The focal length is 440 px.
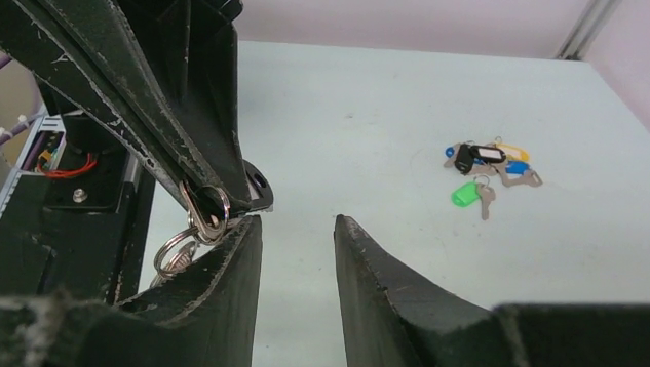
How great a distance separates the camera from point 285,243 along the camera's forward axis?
1.496 feet

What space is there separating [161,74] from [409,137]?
48.1 centimetres

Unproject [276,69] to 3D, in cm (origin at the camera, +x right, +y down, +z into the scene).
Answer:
(-7.2, -16.9, 64.8)

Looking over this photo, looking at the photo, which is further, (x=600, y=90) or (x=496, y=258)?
(x=600, y=90)

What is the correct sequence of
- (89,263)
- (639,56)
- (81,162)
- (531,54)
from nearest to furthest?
(89,263) < (81,162) < (639,56) < (531,54)

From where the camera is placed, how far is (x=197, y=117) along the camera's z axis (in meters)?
0.14

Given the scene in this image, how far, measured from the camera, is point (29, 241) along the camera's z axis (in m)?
0.40

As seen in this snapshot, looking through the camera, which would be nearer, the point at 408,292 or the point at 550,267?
the point at 408,292

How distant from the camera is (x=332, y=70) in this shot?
0.67 m

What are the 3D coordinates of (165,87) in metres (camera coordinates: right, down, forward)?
(-0.050, -0.030, 0.136)

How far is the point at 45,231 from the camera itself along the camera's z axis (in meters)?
0.41

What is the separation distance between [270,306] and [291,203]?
123mm

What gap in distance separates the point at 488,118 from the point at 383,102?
15.3 cm

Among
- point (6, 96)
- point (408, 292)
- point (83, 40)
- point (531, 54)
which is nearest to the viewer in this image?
point (408, 292)

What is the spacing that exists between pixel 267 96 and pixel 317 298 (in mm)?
301

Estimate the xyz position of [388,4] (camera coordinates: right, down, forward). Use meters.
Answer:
(0.106, -0.301, 0.741)

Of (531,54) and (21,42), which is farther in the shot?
(531,54)

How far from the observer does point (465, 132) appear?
0.62 metres

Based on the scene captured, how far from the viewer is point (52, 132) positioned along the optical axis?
49.9cm

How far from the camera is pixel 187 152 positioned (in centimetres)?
12.9

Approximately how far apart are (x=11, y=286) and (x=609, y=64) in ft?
2.95

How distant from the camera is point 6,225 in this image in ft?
1.34

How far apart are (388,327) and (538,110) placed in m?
0.70
